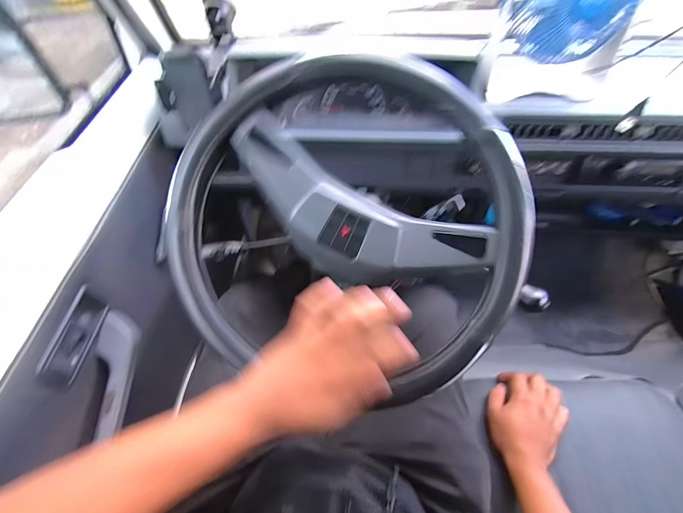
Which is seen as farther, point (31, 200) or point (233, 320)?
point (233, 320)

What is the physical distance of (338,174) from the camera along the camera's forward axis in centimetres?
60.9

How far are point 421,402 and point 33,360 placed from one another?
0.454 meters

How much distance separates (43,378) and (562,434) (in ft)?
2.296

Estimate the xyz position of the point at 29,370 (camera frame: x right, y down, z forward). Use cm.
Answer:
(-33.3, 12.2, 35.1)

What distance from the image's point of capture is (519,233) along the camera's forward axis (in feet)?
1.161

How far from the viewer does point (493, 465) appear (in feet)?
1.611

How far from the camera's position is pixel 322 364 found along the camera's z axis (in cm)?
31.6

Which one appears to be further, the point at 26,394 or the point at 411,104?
the point at 411,104

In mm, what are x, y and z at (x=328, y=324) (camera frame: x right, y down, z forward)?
(-13, 68, 326)

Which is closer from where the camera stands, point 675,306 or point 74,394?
point 74,394

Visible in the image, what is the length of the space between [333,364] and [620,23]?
61.7cm

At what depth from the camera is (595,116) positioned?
1.599 ft

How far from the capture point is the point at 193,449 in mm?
279

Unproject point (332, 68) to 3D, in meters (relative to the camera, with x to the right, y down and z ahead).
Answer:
(-0.010, -0.209, 0.364)

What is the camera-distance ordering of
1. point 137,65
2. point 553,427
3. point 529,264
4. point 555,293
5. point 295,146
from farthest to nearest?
point 555,293, point 137,65, point 553,427, point 295,146, point 529,264

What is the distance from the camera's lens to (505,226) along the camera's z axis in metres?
0.357

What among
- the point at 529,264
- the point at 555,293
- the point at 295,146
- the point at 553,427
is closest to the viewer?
the point at 529,264

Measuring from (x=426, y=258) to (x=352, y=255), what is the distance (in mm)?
86

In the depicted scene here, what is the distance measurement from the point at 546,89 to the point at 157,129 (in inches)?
25.89

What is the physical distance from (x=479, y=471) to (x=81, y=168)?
63.8cm

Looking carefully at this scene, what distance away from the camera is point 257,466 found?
0.409 metres

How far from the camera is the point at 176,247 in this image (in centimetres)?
36.3
